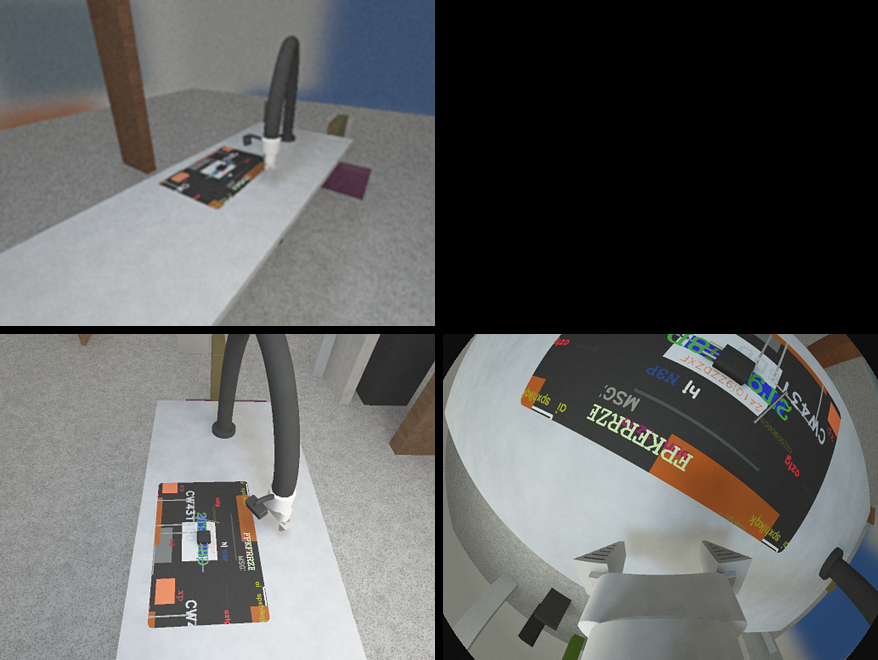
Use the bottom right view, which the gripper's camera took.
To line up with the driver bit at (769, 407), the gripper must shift right.
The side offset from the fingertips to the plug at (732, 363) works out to 6.8 cm to the right.
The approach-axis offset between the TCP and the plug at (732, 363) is 1.9 cm.
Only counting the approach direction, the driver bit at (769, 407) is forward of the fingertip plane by 3.0 cm.
